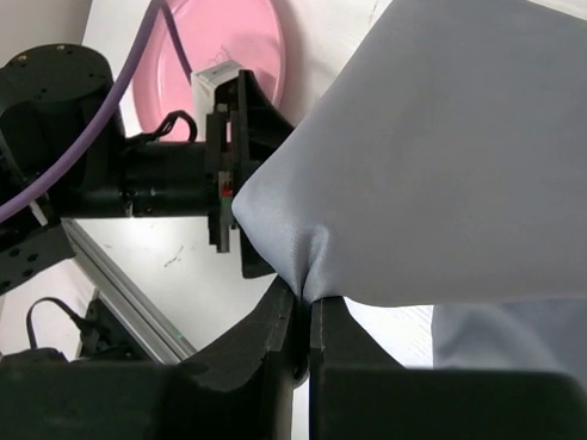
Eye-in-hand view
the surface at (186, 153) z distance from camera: 33.1 cm.
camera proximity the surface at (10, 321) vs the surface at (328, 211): The surface at (328, 211).
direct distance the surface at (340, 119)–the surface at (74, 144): 17.5 cm.
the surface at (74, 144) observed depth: 27.2 cm.
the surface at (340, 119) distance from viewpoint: 16.7 cm.
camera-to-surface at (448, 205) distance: 16.9 cm.
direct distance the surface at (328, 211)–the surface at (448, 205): 5.5 cm.
